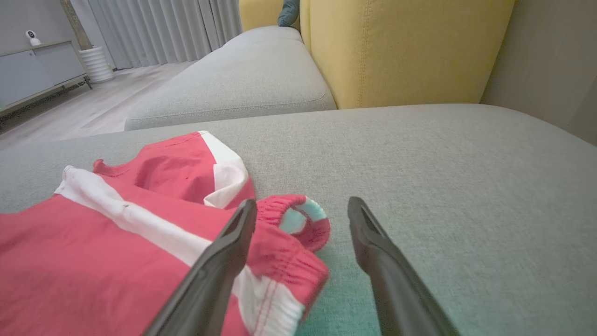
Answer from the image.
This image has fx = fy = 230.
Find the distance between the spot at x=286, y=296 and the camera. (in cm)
about 8.9 centimetres

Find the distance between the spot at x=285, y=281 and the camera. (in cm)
about 9.3 centimetres

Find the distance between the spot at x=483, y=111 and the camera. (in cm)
about 36.3 centimetres

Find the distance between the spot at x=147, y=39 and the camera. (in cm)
about 311.0 centimetres

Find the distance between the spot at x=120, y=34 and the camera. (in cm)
about 304.0 centimetres

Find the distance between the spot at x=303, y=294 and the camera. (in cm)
about 8.8 centimetres

